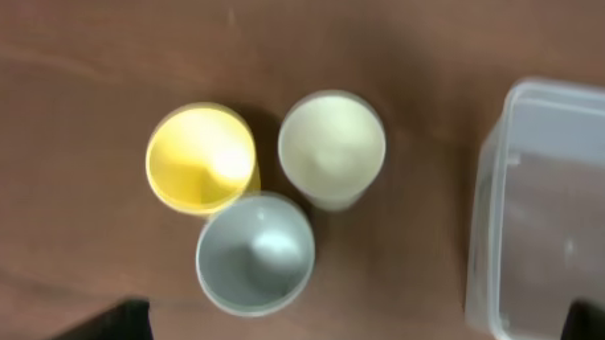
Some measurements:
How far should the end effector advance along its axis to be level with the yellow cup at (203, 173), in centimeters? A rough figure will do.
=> Estimated 26 cm.
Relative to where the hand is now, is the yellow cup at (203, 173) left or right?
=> That's left.
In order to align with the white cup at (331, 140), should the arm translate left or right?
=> I'm going with left.
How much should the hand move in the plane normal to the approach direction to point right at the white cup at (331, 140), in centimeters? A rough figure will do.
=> Move 2 cm left and 5 cm down.
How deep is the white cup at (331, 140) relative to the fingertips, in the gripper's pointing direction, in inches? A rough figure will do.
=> 9 in more.
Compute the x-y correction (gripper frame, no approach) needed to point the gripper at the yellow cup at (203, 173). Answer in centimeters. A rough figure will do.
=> Move 13 cm left and 10 cm down.
